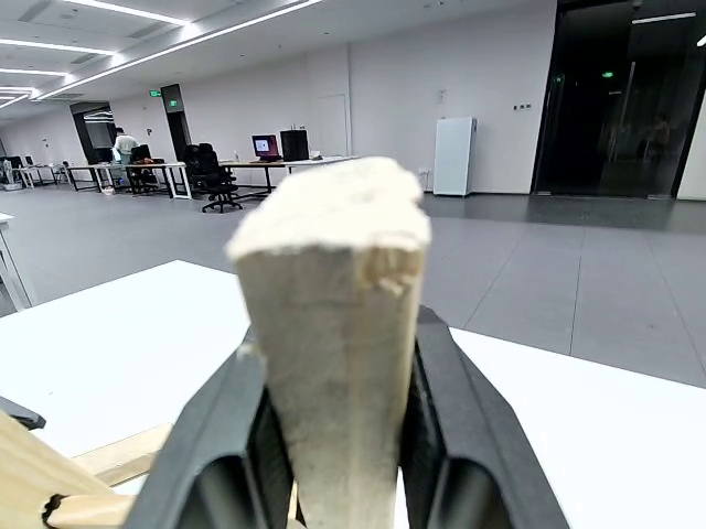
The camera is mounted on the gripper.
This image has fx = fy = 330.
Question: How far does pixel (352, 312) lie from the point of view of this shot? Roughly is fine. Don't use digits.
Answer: Five centimetres.

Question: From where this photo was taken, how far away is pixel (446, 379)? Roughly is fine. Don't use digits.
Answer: Six centimetres.

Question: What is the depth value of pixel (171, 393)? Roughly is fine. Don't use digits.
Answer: Thirty-eight centimetres.

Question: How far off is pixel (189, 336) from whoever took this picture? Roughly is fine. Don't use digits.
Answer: Forty-nine centimetres.

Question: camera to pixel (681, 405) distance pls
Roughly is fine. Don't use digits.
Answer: Thirty-one centimetres.

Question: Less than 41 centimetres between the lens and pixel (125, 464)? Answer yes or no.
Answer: Yes.

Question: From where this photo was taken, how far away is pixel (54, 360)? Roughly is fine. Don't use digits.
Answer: Forty-six centimetres.

